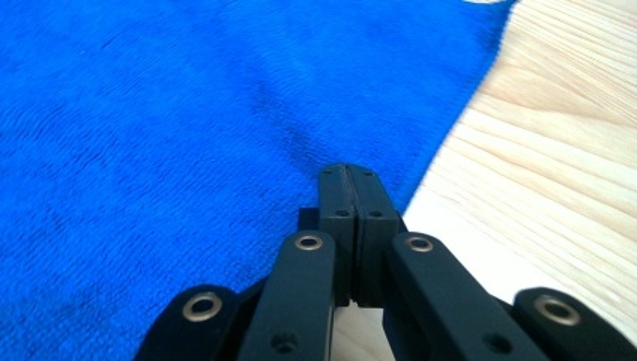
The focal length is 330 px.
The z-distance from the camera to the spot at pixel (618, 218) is 12.4 centimetres.
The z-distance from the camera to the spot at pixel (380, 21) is 17.3 centimetres.
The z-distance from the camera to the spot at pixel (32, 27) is 18.1 centimetres.
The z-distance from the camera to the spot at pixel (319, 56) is 16.7 centimetres.
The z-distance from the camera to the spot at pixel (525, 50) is 16.4 centimetres.
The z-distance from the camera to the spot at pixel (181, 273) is 10.9 centimetres.
